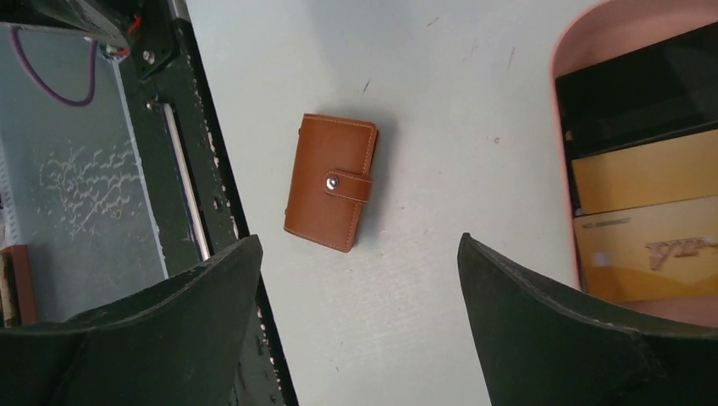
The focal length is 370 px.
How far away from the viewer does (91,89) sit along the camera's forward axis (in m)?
0.490

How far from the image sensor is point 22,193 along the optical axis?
58.4 centimetres

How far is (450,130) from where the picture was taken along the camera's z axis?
0.900 feet

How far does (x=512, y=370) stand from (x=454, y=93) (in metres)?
0.219

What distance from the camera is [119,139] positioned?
0.460 metres

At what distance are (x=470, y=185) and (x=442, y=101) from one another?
6.8cm

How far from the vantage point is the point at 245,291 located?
5.01 inches

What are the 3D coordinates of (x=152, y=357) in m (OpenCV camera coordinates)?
(-0.041, 0.030, 0.071)

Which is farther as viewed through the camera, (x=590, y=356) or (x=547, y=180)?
(x=547, y=180)

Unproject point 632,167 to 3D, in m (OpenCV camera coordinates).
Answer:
(0.160, -0.021, 0.215)

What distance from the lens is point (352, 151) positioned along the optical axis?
0.940ft

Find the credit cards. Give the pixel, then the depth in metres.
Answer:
[648, 169], 0.212 metres

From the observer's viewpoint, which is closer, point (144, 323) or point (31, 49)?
point (144, 323)

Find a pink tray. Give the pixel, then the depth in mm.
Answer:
[583, 25], 204 mm

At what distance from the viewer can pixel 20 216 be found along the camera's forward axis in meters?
0.587

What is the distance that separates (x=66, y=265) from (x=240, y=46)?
42.5 cm

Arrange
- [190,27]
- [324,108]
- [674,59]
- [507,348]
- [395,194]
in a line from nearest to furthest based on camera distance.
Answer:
[507,348] → [674,59] → [395,194] → [324,108] → [190,27]

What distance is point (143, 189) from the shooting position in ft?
1.439

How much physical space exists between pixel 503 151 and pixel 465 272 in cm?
14.8
